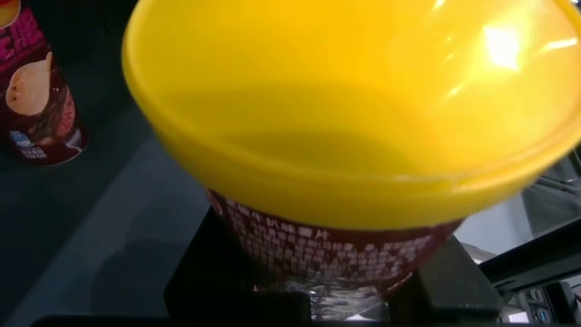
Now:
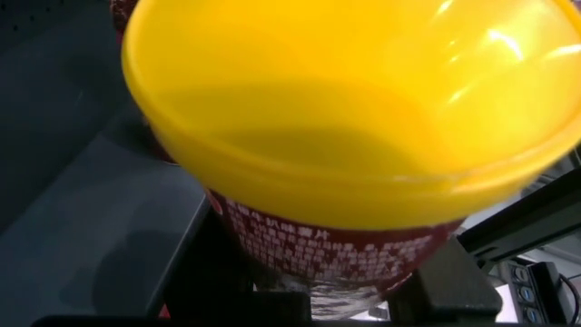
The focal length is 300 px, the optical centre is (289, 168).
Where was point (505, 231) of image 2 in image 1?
[524, 267]
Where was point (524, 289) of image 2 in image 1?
[540, 310]
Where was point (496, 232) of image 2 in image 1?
[514, 267]
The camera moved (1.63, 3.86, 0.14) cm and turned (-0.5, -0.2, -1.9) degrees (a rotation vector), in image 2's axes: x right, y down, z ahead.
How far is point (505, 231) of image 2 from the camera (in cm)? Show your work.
Match in image 1: (524, 267)
Lens distortion: small
Corrected for the turn = (524, 267) rotated by (0.5, 0.2, 1.9) degrees = (522, 272)
Disparity in y = 272 - 231 = 41 px
Pixels from centre = 272 - 168 = 104 px
Depth = (focal length * move down - pixels from centre * move ahead) / disparity = (300 * 3.86 - 104 * 0.14) / 41 = (1158 - 14.56) / 41 = 1143.44 / 41 = 27.9 cm
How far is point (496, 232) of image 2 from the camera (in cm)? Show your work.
Match in image 1: (514, 267)
Lens distortion: small
Corrected for the turn = (514, 267) rotated by (0.5, 0.2, 1.9) degrees = (512, 272)
Disparity in y = 272 - 232 = 40 px
Pixels from centre = 272 - 168 = 104 px
Depth = (focal length * move down - pixels from centre * move ahead) / disparity = (300 * 3.86 - 104 * 0.14) / 40 = (1158 - 14.56) / 40 = 1143.44 / 40 = 28.6 cm
